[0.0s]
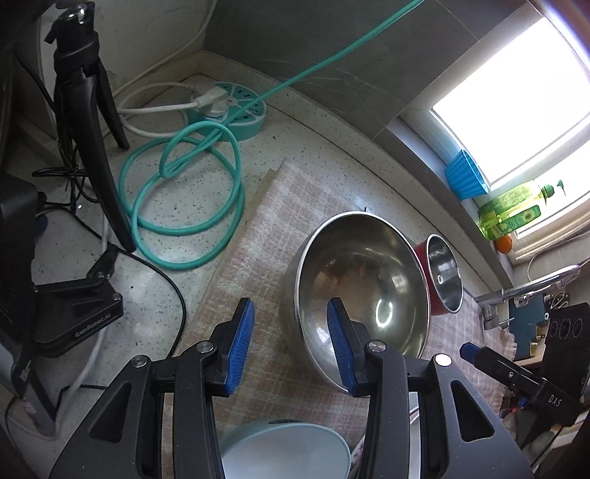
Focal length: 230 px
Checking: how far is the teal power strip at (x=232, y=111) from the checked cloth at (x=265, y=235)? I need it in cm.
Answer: 18.6cm
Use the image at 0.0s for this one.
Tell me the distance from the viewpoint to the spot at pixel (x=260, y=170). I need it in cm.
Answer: 28.2cm
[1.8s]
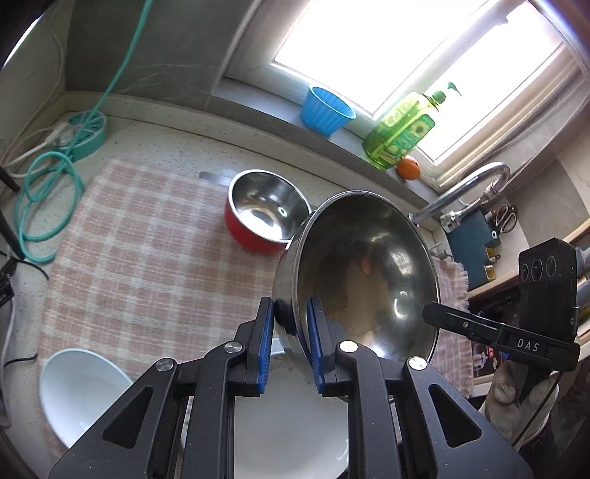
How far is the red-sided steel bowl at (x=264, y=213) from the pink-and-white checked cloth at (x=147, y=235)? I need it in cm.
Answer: 15.8cm
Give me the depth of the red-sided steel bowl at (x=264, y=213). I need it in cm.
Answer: 31.0cm
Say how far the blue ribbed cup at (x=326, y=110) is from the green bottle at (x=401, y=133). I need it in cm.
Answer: 17.8cm
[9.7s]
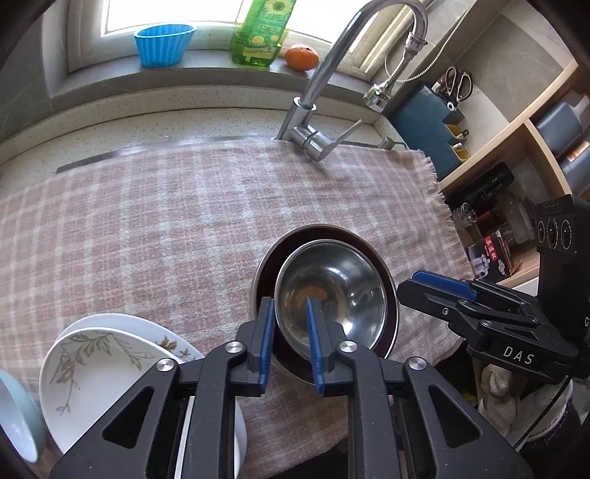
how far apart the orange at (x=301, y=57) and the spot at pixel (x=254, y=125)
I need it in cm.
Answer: 18.9cm
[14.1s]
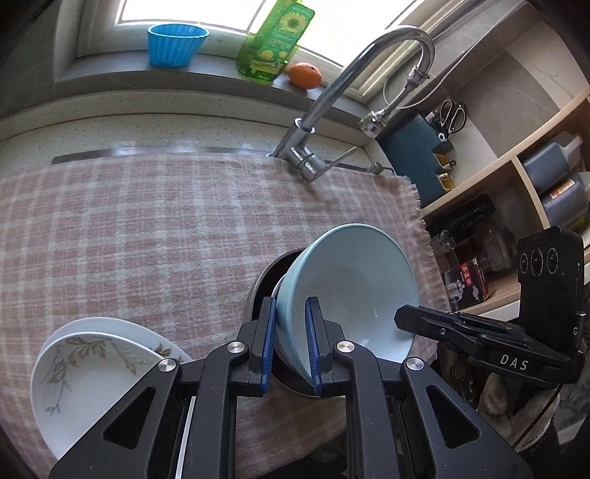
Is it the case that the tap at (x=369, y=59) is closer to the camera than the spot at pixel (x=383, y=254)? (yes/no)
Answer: no
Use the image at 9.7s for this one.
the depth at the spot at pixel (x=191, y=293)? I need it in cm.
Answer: 20.2cm
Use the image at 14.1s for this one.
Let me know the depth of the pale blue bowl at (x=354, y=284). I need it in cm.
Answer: 16.7cm
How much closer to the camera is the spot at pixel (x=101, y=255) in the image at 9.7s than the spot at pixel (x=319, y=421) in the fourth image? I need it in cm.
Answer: 4.3cm
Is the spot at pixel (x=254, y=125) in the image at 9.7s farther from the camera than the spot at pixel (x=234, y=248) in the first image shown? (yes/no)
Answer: yes
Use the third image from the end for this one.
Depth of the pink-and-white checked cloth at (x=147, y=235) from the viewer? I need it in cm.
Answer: 22.7cm
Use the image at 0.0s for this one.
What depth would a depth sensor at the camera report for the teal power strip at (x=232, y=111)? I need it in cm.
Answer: 25.8cm
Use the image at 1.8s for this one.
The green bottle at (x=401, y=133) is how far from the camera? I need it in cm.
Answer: 40.6cm
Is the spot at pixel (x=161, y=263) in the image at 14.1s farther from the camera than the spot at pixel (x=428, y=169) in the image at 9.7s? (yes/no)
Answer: no
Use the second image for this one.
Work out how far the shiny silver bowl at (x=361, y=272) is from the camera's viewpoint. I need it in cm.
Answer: 17.3cm
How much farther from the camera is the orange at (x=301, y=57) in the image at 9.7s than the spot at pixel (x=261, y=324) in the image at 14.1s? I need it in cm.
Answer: 25.3cm
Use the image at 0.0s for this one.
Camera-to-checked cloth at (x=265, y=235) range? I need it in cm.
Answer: 20.9cm
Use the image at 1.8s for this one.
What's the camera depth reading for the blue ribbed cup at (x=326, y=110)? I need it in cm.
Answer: 36.6cm
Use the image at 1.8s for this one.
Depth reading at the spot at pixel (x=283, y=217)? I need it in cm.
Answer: 31.4cm
